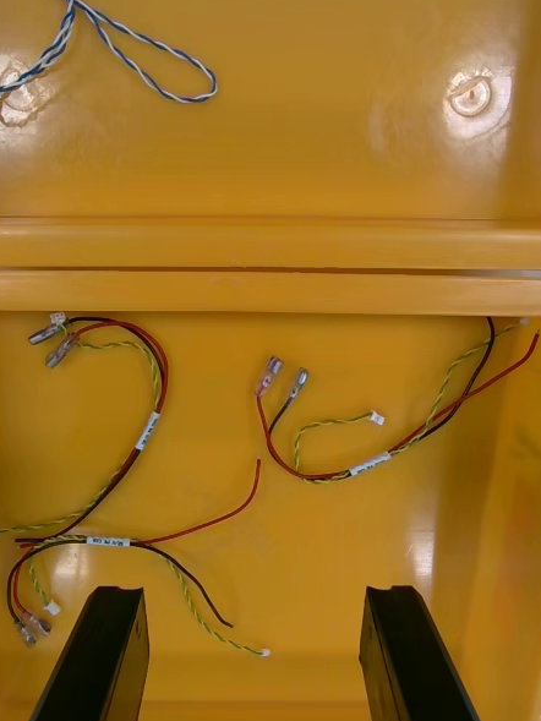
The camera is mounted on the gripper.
1. What is the distance between the camera and the spot at pixel (119, 130) in millimetres?
222 millimeters
2. Find the real distance, not the image one, between the spot at pixel (312, 171) and the spot at pixel (119, 130). I need it in millimetres.
92 millimeters
3. Kindly provide the distance between the spot at pixel (535, 244) and the spot at pixel (479, 156). I need it in millimetres.
76 millimeters
